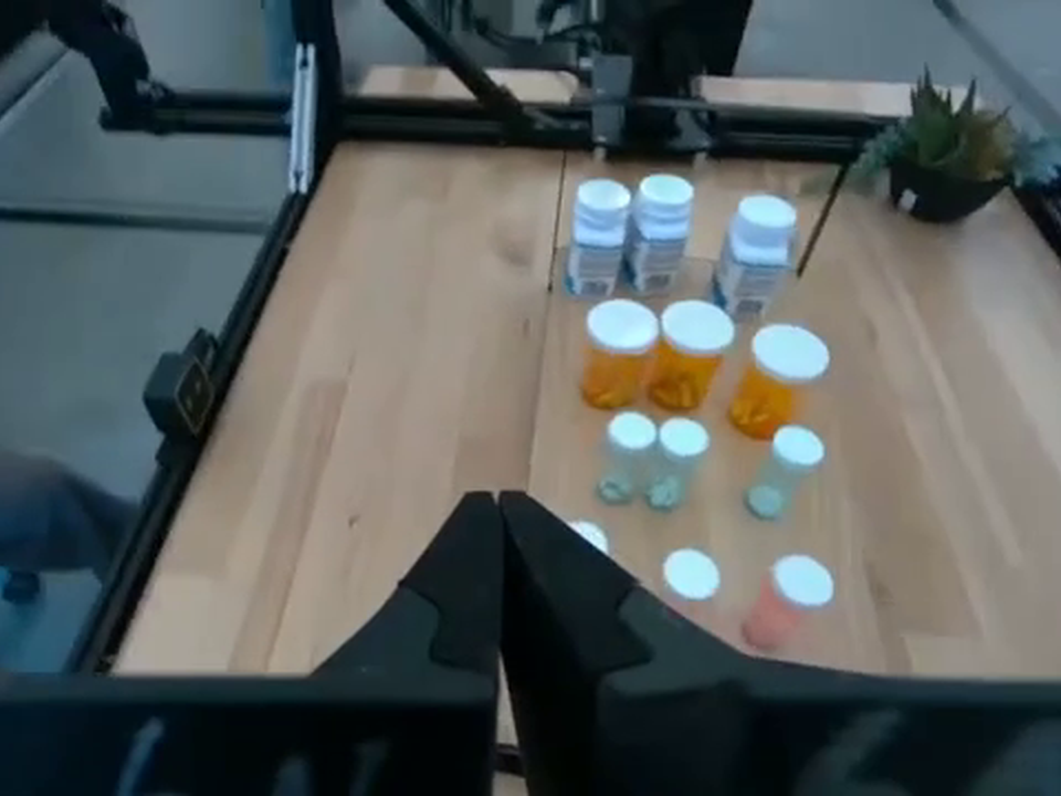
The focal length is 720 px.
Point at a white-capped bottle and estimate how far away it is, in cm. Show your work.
Location: (754, 273)
Edge pixels: (738, 318), (779, 196)
Size in pixels = √((779 - 738)² + (318 - 196)²) = 129 px
Real size ≈ 9.3 cm
Depth = focal length · real size / size in pixels = 720 · 9.3 / 129 = 51.9 cm
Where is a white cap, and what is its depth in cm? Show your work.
Location: (788, 350)
Edge pixels: (754, 354), (830, 354)
Size in pixels = 830 - 754 = 76 px
Real size ≈ 4.5 cm
Depth = focal length · real size / size in pixels = 720 · 4.5 / 76 = 42.6 cm
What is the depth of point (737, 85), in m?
0.880
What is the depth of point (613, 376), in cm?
46.9
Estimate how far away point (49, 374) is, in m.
1.821
